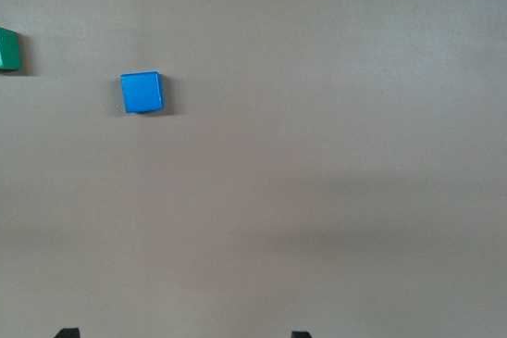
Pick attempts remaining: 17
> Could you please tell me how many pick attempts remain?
17 pick attempts
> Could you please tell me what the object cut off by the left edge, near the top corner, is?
A green block
> What width must the gripper clear to close on the blue block at (142,93)? [metres] Answer in a sentence.
It's about 0.05 metres across.
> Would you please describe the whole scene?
The photo looks down on a plain, greyish-beige surface that is mostly empty. A blue block sits toward the upper left, and a green block is partly cut off at the left edge. Two small dark tips, probably the gripper's fingers, show along the bottom edge.
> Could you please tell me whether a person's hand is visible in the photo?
No, there is no hand visible in the photo.
